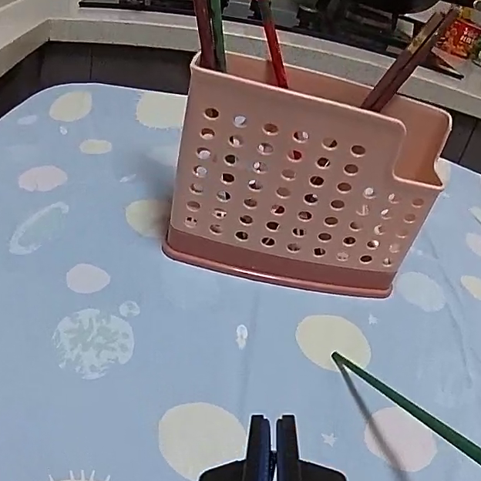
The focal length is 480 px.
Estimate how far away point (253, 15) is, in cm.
79.9
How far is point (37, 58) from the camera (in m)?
0.621
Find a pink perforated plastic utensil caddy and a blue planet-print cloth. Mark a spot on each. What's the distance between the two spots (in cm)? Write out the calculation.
Pink perforated plastic utensil caddy: at (304, 188), depth ≈ 30.4 cm
Blue planet-print cloth: at (34, 380), depth ≈ 24.5 cm
Offset across the image ≈ 19.7 cm
Depth offset = 30.4 - 24.5 = 5.9 cm
Straight-line distance = √(offset across the image² + depth offset²) = √(19.7² + 5.9²) = 20.6 cm
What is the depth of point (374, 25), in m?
0.912
